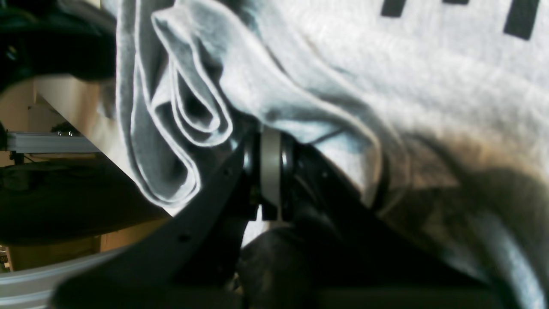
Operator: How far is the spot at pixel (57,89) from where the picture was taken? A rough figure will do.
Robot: approx. 19 inches
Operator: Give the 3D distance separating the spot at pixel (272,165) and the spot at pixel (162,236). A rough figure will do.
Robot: approx. 2 inches
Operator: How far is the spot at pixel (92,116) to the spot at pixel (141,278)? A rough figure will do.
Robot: approx. 15 inches
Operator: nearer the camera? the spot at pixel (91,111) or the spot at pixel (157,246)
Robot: the spot at pixel (157,246)
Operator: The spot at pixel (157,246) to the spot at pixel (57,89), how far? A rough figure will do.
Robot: approx. 25 inches
